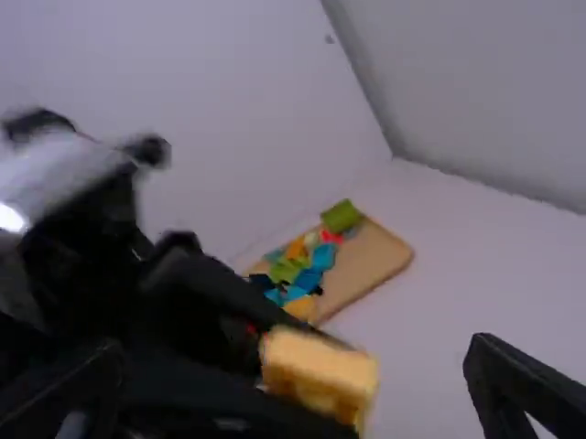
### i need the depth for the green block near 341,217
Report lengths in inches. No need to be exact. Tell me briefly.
Approximately 26 in.

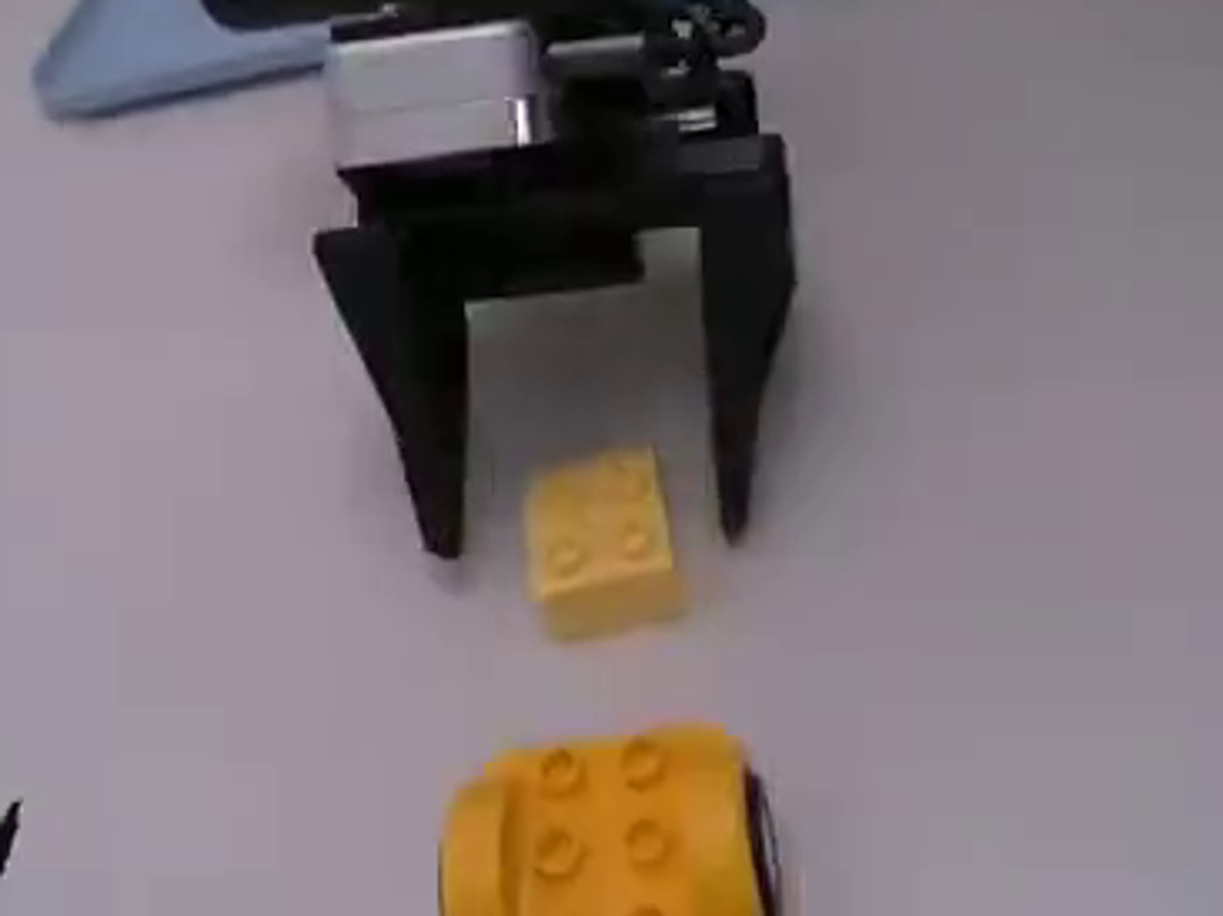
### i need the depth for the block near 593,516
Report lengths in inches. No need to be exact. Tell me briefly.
Approximately 12 in.

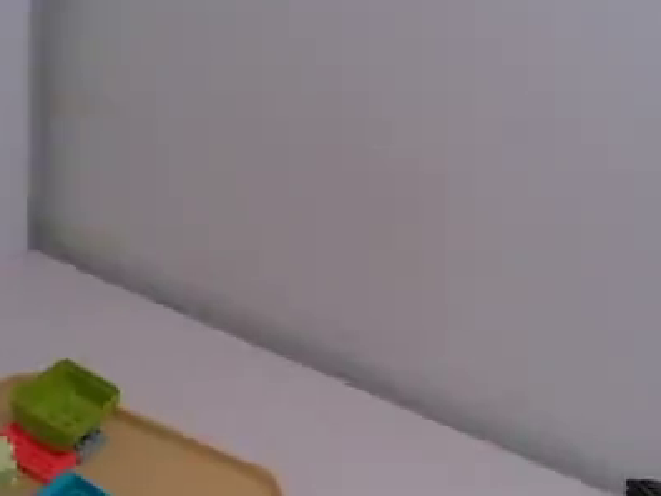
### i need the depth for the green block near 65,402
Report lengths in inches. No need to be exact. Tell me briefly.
Approximately 20 in.

